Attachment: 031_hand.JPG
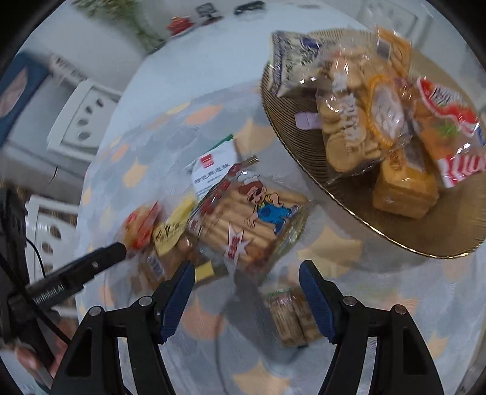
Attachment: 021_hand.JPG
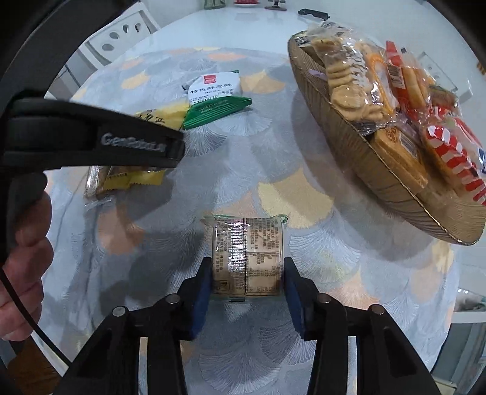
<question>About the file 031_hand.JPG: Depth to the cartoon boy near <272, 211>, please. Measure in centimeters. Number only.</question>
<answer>13.9</answer>
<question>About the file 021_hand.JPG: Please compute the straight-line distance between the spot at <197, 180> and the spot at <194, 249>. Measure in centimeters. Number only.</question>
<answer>5.0</answer>
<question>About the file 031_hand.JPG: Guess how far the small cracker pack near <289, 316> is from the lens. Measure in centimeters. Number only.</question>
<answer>12.8</answer>
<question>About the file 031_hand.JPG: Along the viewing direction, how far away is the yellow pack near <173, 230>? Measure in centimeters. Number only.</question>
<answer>17.1</answer>
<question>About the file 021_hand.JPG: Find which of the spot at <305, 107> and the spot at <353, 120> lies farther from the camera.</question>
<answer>spot at <305, 107></answer>
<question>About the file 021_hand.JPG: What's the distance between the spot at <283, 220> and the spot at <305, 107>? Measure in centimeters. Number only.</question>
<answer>11.4</answer>
